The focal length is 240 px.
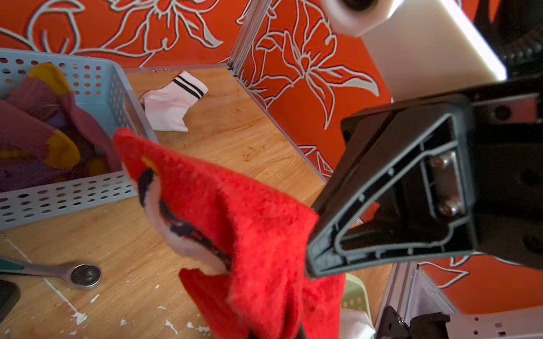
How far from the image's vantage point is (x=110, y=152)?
1.123 ft

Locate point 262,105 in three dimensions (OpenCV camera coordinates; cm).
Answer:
(-2.8, -20.1, 81.1)

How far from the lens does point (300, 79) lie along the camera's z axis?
2.323 feet

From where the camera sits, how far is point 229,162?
52.5 centimetres

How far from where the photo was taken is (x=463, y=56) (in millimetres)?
102

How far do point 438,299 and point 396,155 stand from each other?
2.456ft

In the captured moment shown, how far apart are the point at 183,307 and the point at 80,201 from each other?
188mm

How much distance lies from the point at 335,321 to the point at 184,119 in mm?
507

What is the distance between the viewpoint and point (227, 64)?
2.615 ft

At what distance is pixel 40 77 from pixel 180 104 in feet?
0.739

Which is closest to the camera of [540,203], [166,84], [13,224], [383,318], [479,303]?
[540,203]

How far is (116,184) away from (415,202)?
0.350m

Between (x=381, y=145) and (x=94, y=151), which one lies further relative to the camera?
(x=94, y=151)

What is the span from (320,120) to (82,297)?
0.628 m

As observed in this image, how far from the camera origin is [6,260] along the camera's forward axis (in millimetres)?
262

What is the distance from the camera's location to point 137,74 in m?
0.534

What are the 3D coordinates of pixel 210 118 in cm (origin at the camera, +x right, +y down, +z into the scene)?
(-14.5, -11.4, 57.4)

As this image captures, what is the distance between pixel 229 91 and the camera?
68.1 centimetres

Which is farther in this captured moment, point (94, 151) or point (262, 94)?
point (262, 94)

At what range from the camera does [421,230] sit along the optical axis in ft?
0.358

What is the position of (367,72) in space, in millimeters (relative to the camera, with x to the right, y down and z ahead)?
(239, -226, 599)

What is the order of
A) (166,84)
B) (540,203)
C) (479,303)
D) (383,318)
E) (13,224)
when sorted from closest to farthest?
(540,203), (13,224), (383,318), (166,84), (479,303)

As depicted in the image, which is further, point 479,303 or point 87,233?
point 479,303
